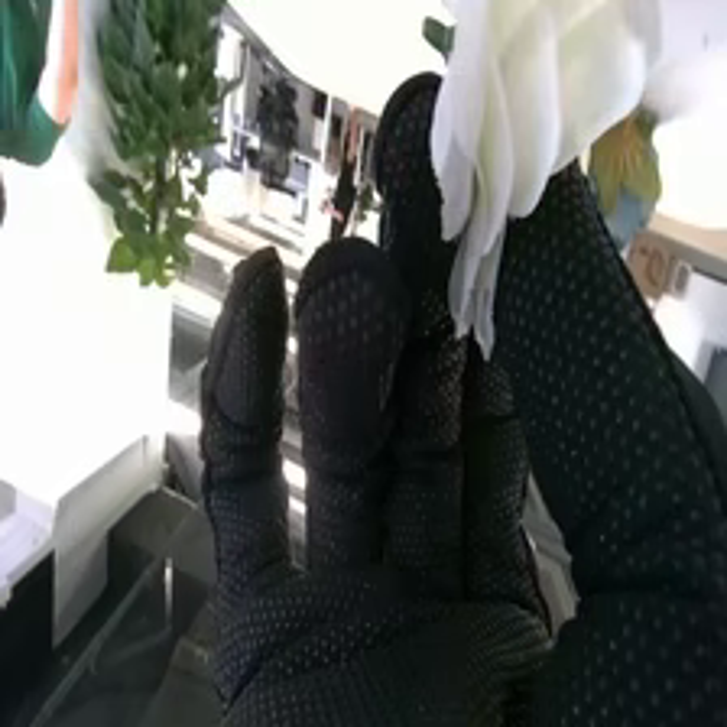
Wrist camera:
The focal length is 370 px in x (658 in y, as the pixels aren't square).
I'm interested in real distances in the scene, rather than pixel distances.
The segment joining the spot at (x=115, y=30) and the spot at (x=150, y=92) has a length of 29 centimeters.
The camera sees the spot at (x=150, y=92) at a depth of 243 centimeters.
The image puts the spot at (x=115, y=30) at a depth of 237 centimeters.
